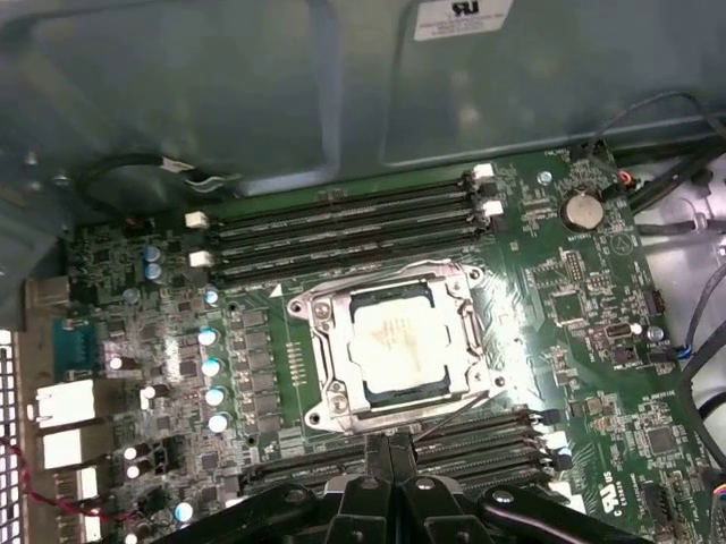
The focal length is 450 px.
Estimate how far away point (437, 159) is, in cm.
24.4
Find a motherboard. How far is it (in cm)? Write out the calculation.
Position in the image: (255, 333)
Edges: (55, 347), (670, 346)
Apparent size = √((670 − 55)² + (347 − 346)²) = 615 px
Real size ≈ 31.0 cm
Depth = focal length × real size ÷ apparent size = 450 × 31.0 ÷ 615 = 22.7 cm
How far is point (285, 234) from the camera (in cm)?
23.6
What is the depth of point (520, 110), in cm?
20.9
